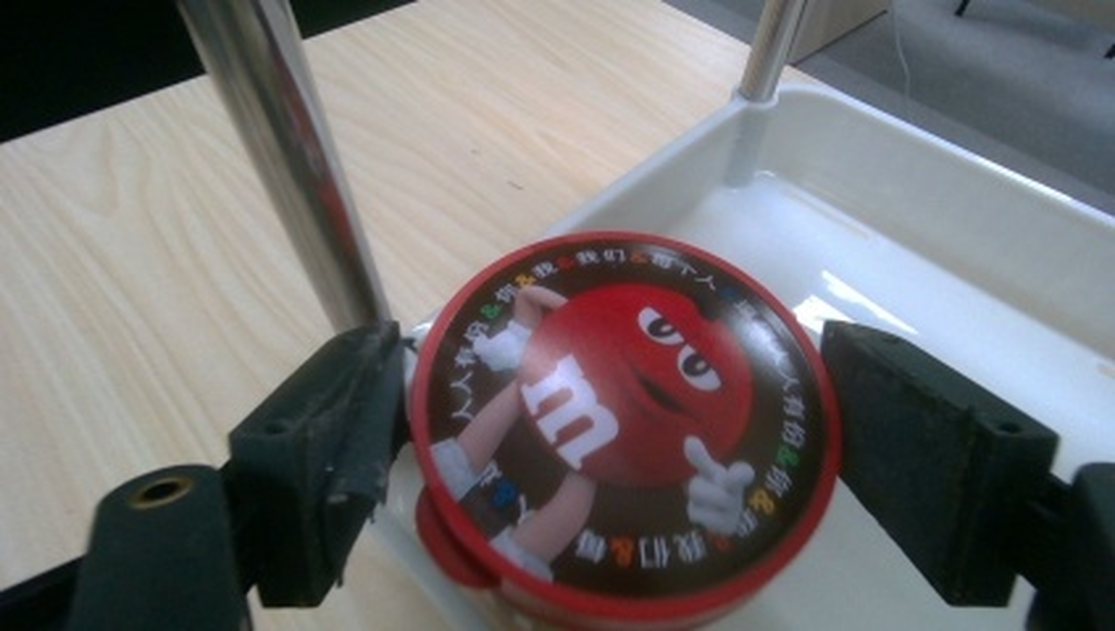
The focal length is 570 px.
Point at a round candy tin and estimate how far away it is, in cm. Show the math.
Location: (624, 424)
Endpoints: (414, 431), (837, 431)
Size in pixels = 837 − 414 = 423 px
Actual size ≈ 6.2 cm
Distance from the camera = focal length × actual size ÷ size in pixels = 570 × 6.2 ÷ 423 = 8.4 cm
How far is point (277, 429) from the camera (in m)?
0.07
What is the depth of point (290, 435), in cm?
6.2
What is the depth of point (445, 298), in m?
0.24
